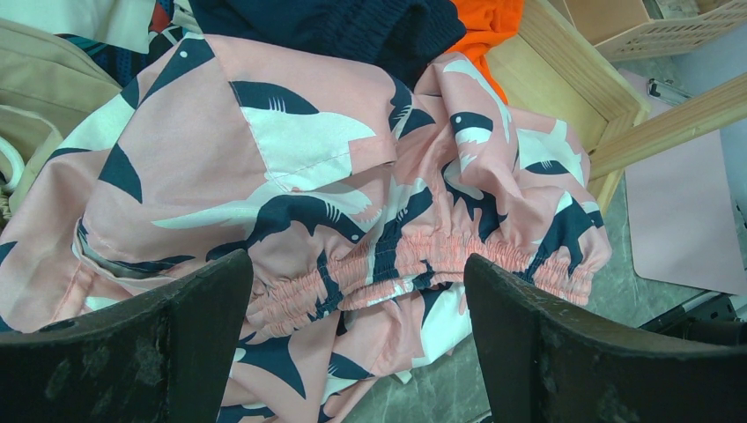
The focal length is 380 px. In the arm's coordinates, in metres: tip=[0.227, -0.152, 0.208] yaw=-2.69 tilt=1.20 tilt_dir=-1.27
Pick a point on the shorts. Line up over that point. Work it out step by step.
Shorts: at (292, 150)
Going straight down, the gripper lands at: (321, 276)
Error right in the image: about -0.021 m
Error up in the image: about 0.066 m
Image right, in the arm's axes = (cos(yaw), sin(yaw)) = (cos(-2.69), sin(-2.69)) = (-0.900, -0.436)
Image up, in the arm's axes = (-sin(yaw), cos(yaw)) = (0.436, -0.900)
Move = error right * image right + error up * image up = -0.021 * (-0.900, -0.436) + 0.066 * (0.436, -0.900) = (0.048, -0.050) m
New position = tip + move = (0.227, -0.152) + (0.048, -0.050) = (0.275, -0.202) m
Length of the move = sqrt(0.048^2 + (-0.050)^2) = 0.069 m
Lined up to begin with (within 0.02 m)? 0.069 >= 0.02, so no
